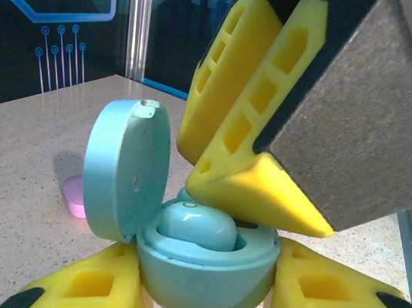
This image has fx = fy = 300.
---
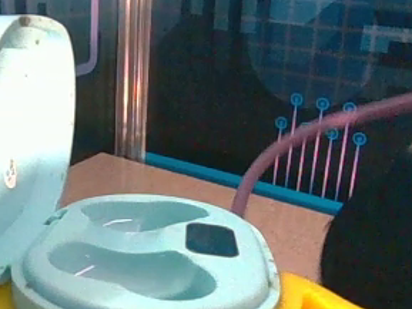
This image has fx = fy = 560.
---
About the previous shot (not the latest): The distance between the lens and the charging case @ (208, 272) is 64 mm.
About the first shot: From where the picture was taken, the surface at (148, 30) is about 776 mm away.
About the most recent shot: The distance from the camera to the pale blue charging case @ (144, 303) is 68 mm.
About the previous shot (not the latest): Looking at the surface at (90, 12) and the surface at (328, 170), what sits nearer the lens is the surface at (328, 170).
